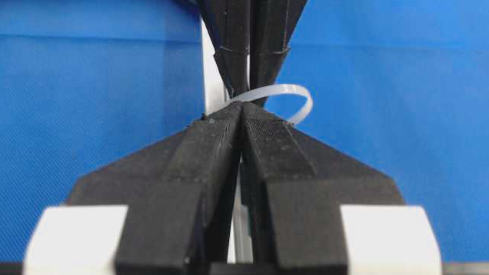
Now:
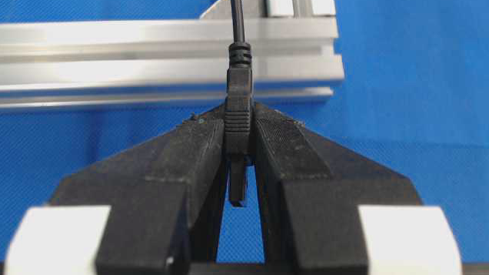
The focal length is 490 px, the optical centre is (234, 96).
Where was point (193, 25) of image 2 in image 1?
out of view
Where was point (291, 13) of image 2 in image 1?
out of view
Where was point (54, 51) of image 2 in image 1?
out of view
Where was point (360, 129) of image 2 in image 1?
out of view
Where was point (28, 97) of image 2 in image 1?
out of view
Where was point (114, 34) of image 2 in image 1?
out of view
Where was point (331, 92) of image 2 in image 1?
out of view
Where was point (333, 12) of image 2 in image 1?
out of view
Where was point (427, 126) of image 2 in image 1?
out of view
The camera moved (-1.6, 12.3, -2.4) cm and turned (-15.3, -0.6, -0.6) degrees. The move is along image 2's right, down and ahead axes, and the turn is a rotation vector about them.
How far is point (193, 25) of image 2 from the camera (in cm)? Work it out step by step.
In image 1: out of view, so can't triangulate
Depth by eye: about 20.8 cm
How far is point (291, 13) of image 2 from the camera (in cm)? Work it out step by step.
In image 1: out of view, so can't triangulate
Depth by eye: about 21.7 cm
